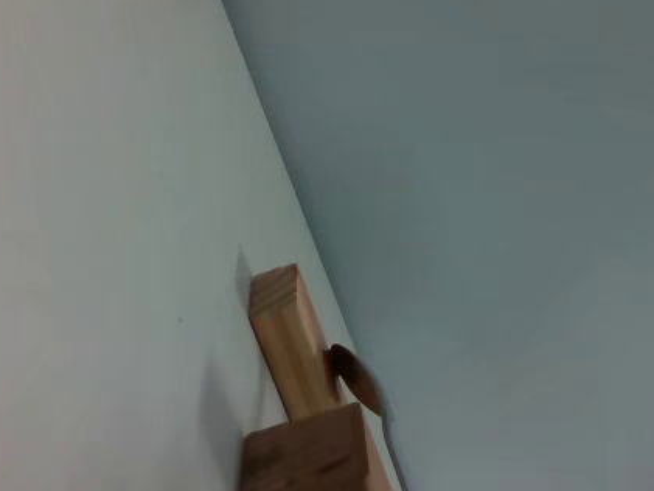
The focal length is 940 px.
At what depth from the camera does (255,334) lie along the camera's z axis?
273mm

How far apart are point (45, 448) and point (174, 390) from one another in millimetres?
61

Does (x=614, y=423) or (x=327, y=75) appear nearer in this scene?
(x=327, y=75)

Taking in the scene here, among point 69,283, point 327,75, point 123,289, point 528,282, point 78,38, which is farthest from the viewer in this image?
point 528,282

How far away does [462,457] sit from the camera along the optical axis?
0.601 meters

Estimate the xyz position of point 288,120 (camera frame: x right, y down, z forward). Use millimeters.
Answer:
(-20, -66, 494)

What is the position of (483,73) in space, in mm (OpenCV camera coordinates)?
(80, -88, 485)

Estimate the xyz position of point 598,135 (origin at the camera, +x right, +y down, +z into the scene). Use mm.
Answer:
(142, -58, 502)

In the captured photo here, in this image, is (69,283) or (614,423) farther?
(614,423)

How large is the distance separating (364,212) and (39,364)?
396 millimetres

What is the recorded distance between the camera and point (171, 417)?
0.578 ft

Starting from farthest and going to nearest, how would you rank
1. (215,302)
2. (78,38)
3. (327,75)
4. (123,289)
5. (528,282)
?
1. (528,282)
2. (327,75)
3. (215,302)
4. (78,38)
5. (123,289)

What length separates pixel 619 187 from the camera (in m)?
0.516

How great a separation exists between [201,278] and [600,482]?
455 millimetres

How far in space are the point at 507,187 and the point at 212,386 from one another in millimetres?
334

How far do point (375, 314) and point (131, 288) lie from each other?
14.96 inches

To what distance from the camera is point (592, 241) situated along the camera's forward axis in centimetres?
53.1

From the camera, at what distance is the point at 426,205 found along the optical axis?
20.43 inches

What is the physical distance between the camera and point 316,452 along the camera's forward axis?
0.664 feet

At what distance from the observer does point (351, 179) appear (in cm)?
51.1

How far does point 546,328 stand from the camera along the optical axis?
1.825 ft

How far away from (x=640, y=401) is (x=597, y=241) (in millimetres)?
116

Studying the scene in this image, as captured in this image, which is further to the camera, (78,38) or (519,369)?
(519,369)
